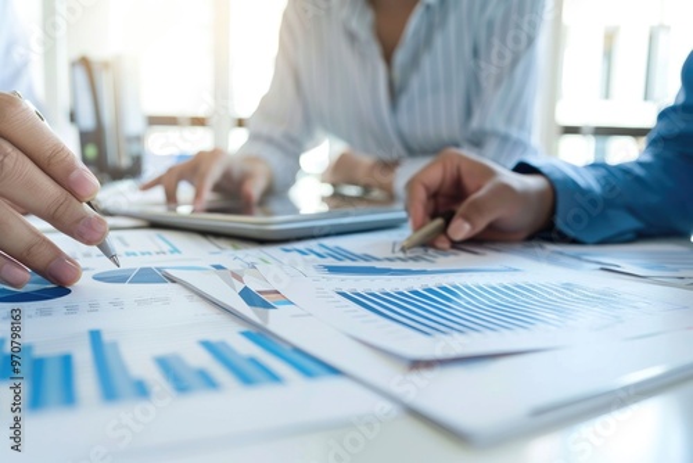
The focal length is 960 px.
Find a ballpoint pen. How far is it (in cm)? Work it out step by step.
Position in the image: (107, 240)
Edge pixels: (15, 90), (118, 266)
Size in the image = sqrt((118 - 15)**2 + (266 - 90)**2) = 204 px
Physical size ~ 10.5 cm
Distance = focal length * physical size / size in the image = 960 * 10.5 / 204 = 49.4 cm
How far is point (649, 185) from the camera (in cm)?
64.6
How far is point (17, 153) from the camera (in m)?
0.471
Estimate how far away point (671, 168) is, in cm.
65.4
